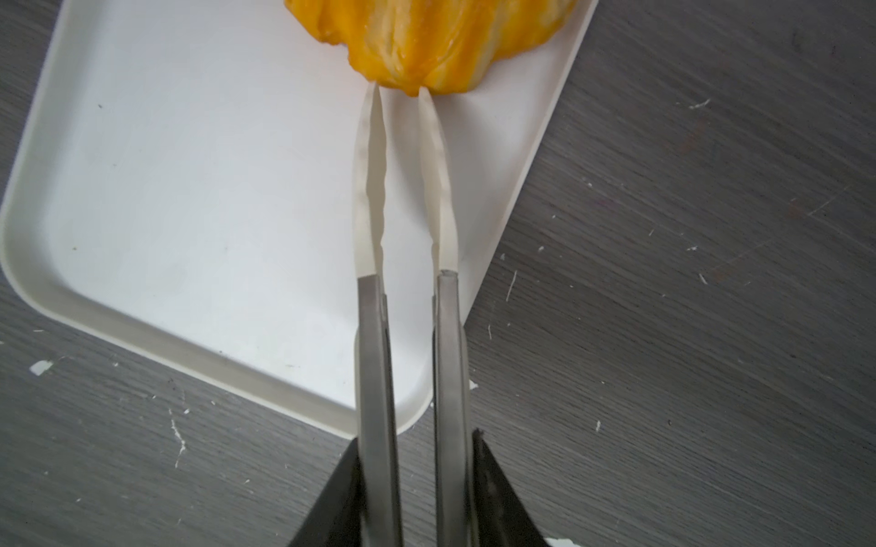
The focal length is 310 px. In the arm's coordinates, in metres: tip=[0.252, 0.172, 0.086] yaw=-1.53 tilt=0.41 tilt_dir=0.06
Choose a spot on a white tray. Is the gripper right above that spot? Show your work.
White tray: pixel (178, 211)
Spot straight below the gripper: (415, 367)
Offset right in the image ≈ -0.121 m
Offset up in the image ≈ 0.079 m
Image right, in the arm's axes = (cos(yaw), sin(yaw)) = (cos(-1.53), sin(-1.53)) = (0.041, -0.999)
Image up, in the arm's axes = (-sin(yaw), cos(yaw)) = (0.999, 0.041)
Move = offset right · image right + offset up · image up = -0.121 · (0.041, -0.999) + 0.079 · (0.999, 0.041) = (0.074, 0.124) m
Goal = tip + move = (0.252, 0.172) + (0.074, 0.124) = (0.326, 0.296) m
Length of the move = √(0.074² + 0.124²) = 0.144 m
Lined up (within 0.02 m)? 0.144 ≥ 0.02, so no
